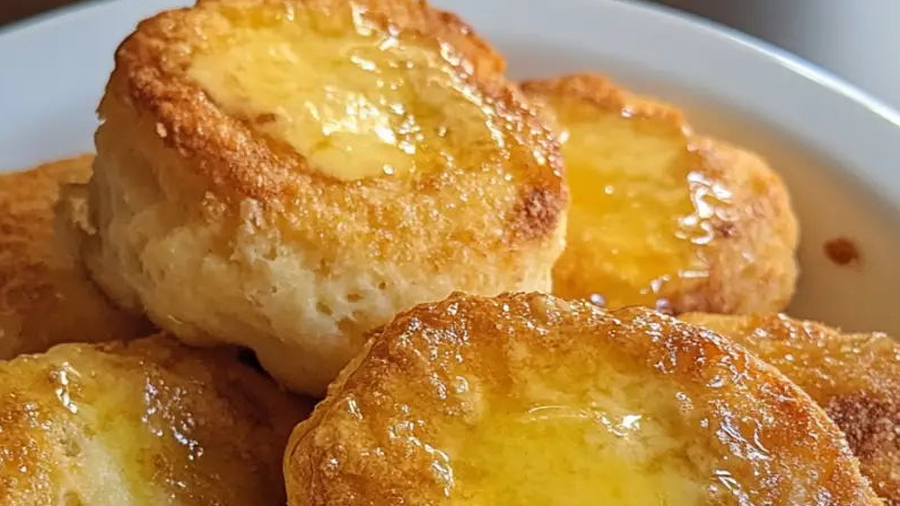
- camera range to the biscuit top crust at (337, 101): 0.242 m
